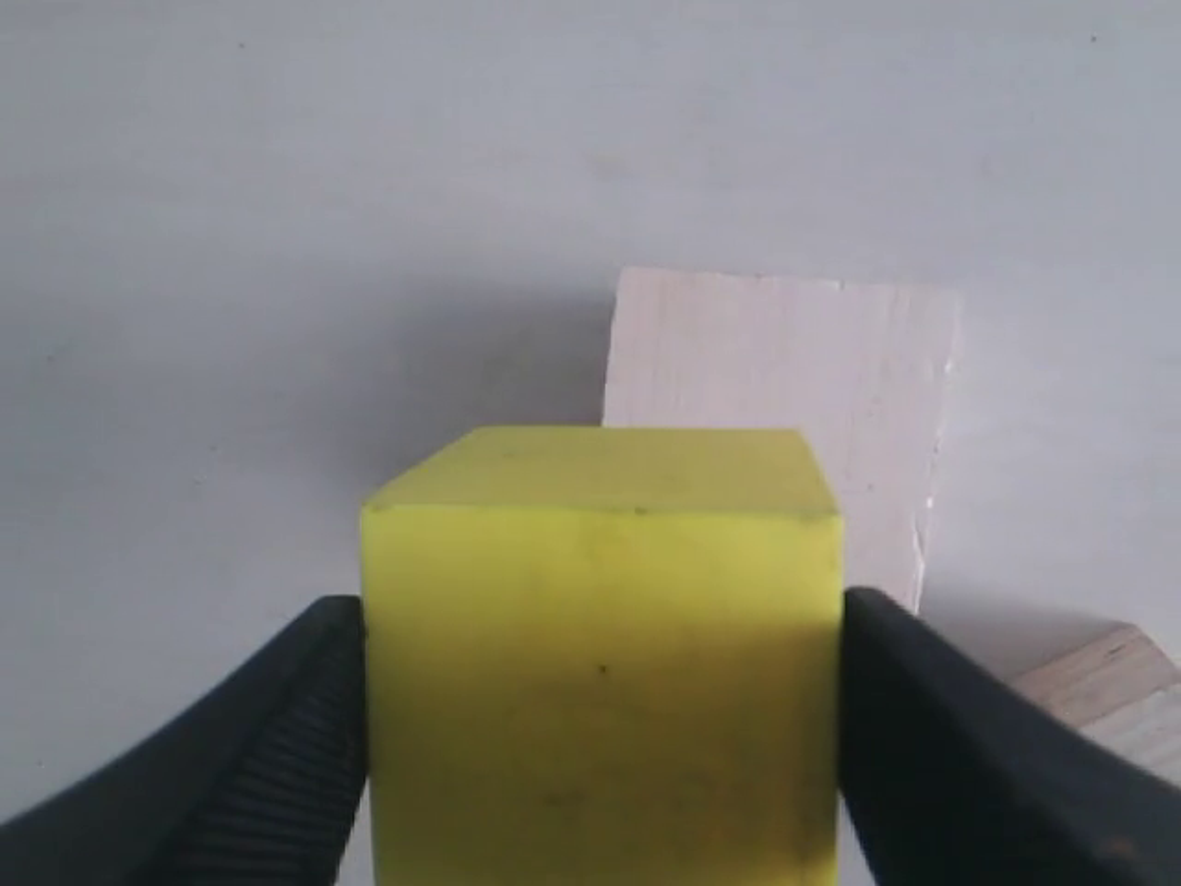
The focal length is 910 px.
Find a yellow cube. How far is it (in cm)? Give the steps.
Position in the image: (604, 608)
Endpoints: (368, 657), (836, 657)
Apparent size = 836 - 368 = 468 px
Real size ~ 5.3 cm
Depth = focal length * real size / apparent size = 910 * 5.3 / 468 = 10.3 cm
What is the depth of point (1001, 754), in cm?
7.3
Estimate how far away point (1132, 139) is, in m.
0.265
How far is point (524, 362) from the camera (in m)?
0.329
